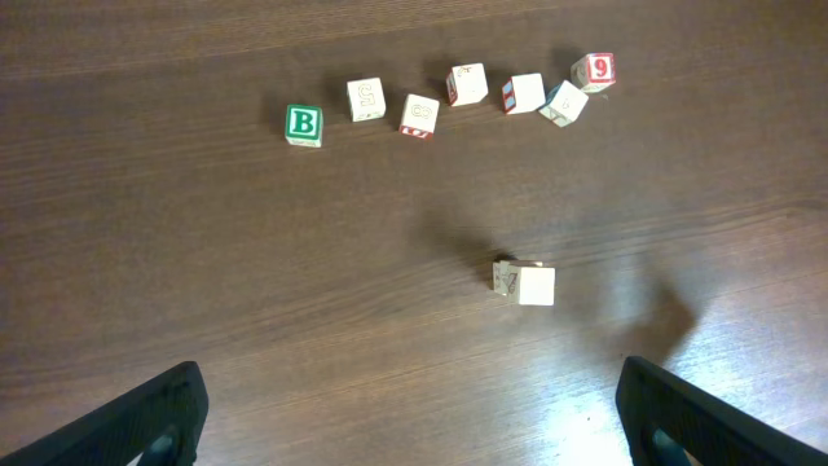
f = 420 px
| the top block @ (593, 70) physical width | 42 millimeters |
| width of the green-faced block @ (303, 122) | 32 millimeters |
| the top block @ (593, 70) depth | 418 millimeters |
